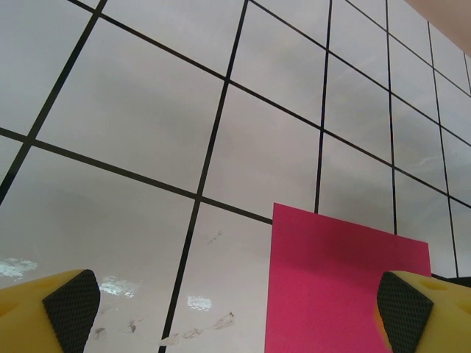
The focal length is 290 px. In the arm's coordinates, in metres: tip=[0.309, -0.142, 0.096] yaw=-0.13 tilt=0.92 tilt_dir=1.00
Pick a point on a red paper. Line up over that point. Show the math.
Red paper: pixel (329, 262)
Where the gripper would land: (161, 281)
Gap right in the image ≈ 0.131 m
Gap up in the image ≈ 0.015 m
Image right, in the arm's axes = (cos(yaw), sin(yaw)) = (cos(-0.13), sin(-0.13)) = (0.992, -0.130)
Image up, in the arm's axes = (-sin(yaw), cos(yaw)) = (0.130, 0.992)
Move = gap right × image right + gap up × image up = 0.131 × (0.992, -0.130) + 0.015 × (0.130, 0.992) = (0.132, -0.002) m
Target = tip + move = (0.309, -0.142) + (0.132, -0.002) = (0.441, -0.144) m
Length of the move = √(0.132² + (-0.002)²) = 0.132 m
Already lined up (within 0.02 m)? 0.132 ≥ 0.02, so no
